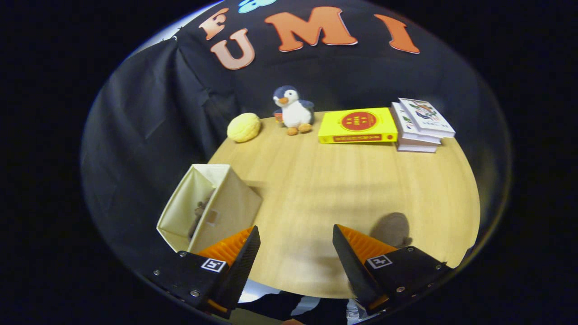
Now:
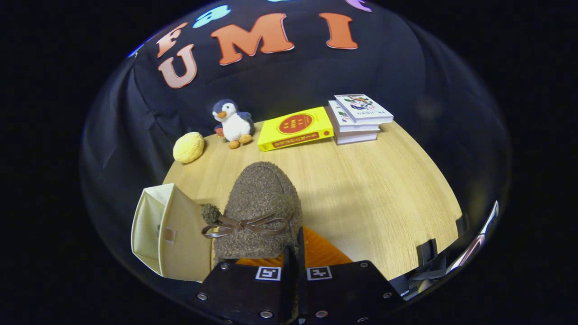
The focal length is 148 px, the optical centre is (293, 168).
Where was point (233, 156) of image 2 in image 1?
[290, 143]
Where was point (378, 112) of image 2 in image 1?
[441, 125]
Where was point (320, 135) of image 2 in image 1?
[383, 138]
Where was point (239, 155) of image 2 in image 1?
[296, 143]
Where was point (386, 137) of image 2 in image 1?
[444, 152]
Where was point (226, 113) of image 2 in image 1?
[287, 100]
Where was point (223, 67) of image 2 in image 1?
[283, 53]
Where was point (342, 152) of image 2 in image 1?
[401, 160]
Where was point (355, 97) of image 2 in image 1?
[420, 103]
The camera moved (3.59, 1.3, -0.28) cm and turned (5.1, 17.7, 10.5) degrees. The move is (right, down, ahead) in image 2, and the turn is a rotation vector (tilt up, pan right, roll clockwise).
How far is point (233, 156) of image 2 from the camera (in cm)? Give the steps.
In image 1: (290, 143)
Lens distortion: small
Corrected for the turn = (290, 143) rotated by (-5.1, -17.7, -10.5) degrees = (239, 161)
Disparity in x = 239 − 233 = 6 px, too small to triangulate
Estimated depth ≈ 53.5 cm
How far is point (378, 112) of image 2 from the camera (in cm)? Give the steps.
In image 1: (441, 125)
Lens distortion: too large to triangulate
Estimated depth ≈ 43.3 cm
